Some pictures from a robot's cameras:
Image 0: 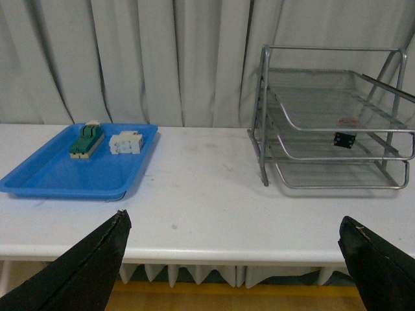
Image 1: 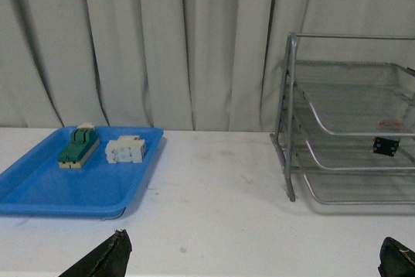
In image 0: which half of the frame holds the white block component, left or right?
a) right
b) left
b
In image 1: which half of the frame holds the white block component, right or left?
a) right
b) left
b
